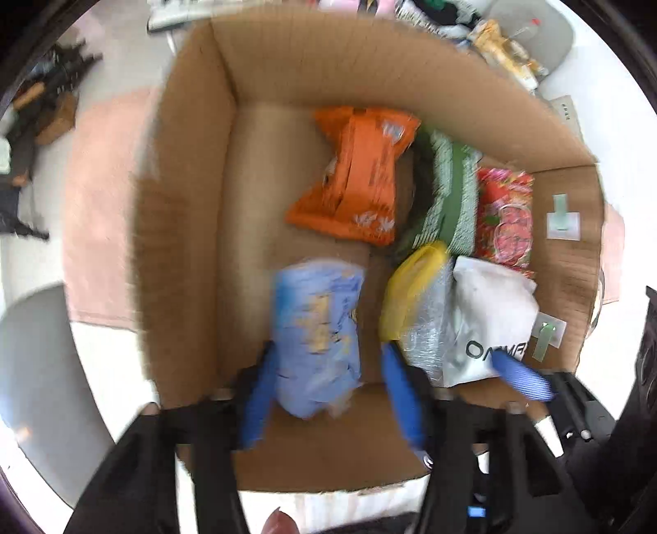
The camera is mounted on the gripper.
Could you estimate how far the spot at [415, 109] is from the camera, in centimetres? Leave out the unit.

15.7

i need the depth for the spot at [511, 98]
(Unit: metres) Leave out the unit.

0.107

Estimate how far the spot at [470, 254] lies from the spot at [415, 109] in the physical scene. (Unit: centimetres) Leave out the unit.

13.0

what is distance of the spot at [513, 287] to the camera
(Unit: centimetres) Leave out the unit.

19.5

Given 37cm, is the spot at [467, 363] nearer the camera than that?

Yes.

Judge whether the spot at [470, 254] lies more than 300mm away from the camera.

No.

